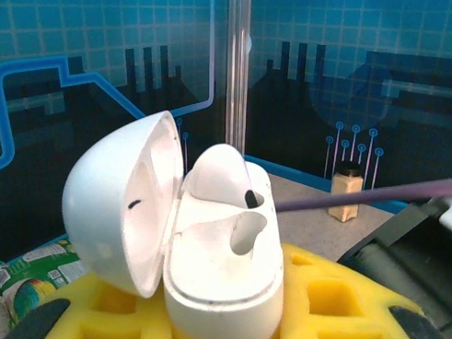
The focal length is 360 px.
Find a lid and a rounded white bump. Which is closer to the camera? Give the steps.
Lid: pixel (118, 203), depth ≈ 5.2 cm
Rounded white bump: pixel (222, 175), depth ≈ 7.7 cm
Comparison: 5.2 < 7.7
Closer to the camera: lid
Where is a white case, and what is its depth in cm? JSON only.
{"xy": [224, 276], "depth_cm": 5.5}
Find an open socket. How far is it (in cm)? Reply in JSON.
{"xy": [247, 235], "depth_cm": 6.8}
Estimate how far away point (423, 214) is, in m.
0.16
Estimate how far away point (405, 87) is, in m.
0.69
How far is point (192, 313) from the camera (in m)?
0.05
